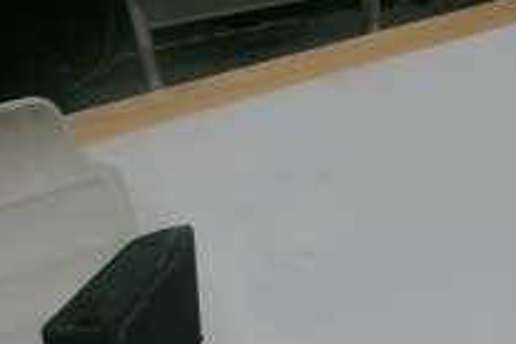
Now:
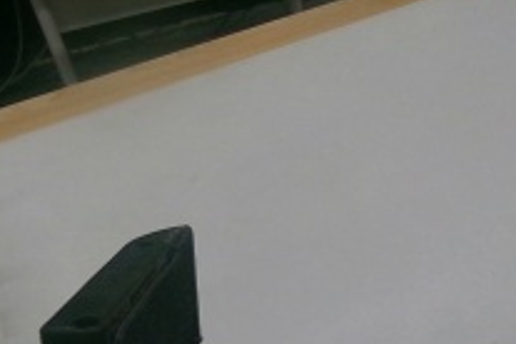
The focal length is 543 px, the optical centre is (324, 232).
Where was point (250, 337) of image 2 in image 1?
[384, 331]
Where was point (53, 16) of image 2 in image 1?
[145, 12]
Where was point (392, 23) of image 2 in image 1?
[503, 40]
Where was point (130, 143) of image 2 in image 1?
[257, 140]
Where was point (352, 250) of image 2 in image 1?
[478, 257]
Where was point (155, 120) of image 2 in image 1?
[279, 120]
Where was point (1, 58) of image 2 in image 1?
[91, 50]
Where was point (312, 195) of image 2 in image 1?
[435, 202]
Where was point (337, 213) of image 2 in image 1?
[461, 221]
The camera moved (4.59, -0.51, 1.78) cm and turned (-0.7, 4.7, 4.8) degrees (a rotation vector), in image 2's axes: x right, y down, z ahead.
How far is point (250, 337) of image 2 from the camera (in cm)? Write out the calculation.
In image 1: (384, 331)
Lens distortion: small
Without the rotation = (384, 331) rotated by (0.7, -4.7, -4.8) degrees = (347, 320)
Shift in x = 347 - 250 = 97 px
Pixels from centre = 347 - 324 = 23 px
Depth = (focal length * move right - pixels from centre * move ahead) / shift = (543 * 4.59 - 23 * 1.78) / 97 = (2492.37 - 40.94) / 97 = 2451.43 / 97 = 25.3 cm
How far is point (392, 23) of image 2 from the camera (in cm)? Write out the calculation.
In image 1: (503, 40)
Lens distortion: small
Without the rotation = (503, 40) rotated by (0.7, -4.7, -4.8) degrees = (439, 25)
Shift in x = 439 - 392 = 47 px
Pixels from centre = 439 - 324 = 115 px
Depth = (focal length * move right - pixels from centre * move ahead) / shift = (543 * 4.59 - 115 * 1.78) / 47 = (2492.37 - 204.7) / 47 = 2287.67 / 47 = 48.7 cm
